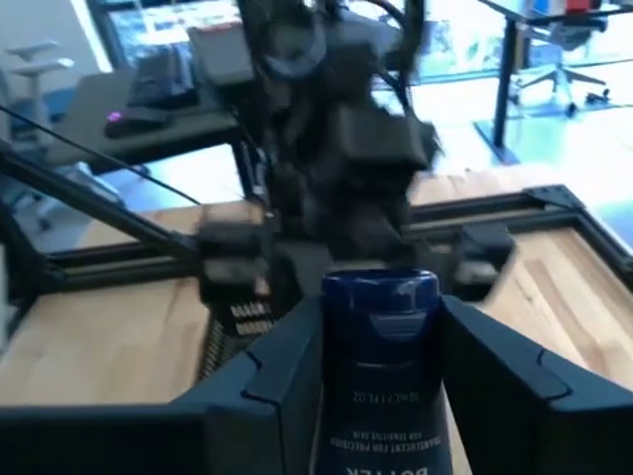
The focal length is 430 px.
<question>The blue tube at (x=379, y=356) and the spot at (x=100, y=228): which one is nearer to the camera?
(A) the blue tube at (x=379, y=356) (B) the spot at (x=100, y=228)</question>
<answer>(A)</answer>
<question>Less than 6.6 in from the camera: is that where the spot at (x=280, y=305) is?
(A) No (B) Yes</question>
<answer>(A)</answer>
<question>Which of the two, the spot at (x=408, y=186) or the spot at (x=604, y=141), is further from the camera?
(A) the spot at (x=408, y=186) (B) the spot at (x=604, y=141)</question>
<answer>(B)</answer>
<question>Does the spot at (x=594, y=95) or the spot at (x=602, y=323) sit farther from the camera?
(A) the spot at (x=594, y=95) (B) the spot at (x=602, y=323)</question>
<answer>(A)</answer>
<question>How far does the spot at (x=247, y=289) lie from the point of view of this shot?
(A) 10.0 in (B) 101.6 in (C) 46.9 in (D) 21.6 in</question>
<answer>(A)</answer>
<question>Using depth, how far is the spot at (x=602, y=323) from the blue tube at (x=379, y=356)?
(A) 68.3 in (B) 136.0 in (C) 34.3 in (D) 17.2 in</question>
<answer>(D)</answer>
